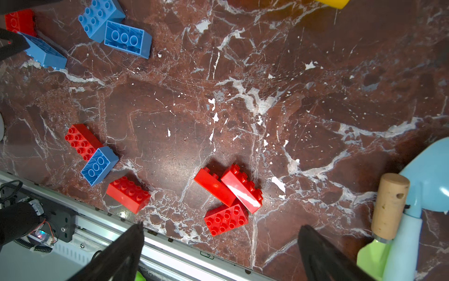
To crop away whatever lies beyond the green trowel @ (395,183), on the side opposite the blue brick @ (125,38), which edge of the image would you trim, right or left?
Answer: Right.
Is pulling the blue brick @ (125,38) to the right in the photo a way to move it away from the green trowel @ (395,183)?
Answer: No.
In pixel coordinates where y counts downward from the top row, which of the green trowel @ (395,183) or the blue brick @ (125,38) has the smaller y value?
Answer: The blue brick.
